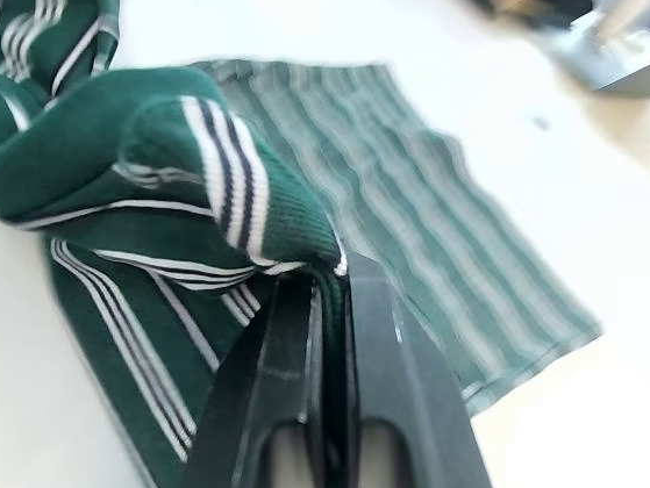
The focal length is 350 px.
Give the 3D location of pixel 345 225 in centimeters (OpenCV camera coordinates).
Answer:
(1.4, -1.2, 23.0)

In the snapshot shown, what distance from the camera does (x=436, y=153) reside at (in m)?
0.30

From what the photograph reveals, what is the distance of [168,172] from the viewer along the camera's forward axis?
0.232ft

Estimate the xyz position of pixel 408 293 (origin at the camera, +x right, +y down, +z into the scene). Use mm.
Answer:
(51, 30, 213)

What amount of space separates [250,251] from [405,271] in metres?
0.17

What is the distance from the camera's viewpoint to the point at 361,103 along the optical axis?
316 mm

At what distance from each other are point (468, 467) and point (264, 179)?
2.19 inches

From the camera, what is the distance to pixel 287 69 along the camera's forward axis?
30.5 centimetres

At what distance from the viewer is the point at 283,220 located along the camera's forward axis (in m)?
0.07

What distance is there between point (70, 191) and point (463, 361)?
0.20m

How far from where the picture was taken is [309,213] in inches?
2.75

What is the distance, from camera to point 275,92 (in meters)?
0.28

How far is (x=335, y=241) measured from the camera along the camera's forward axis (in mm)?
74

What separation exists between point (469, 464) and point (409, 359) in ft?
0.05

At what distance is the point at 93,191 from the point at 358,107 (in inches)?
10.17

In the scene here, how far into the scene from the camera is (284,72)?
30.2 cm

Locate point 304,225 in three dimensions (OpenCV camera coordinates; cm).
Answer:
(-0.4, -0.3, 6.8)
